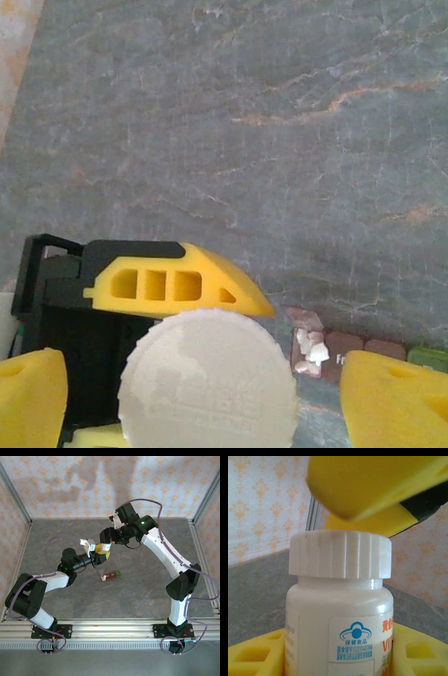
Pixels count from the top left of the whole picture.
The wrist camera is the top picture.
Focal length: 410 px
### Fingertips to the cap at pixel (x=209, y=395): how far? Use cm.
0.6 cm.

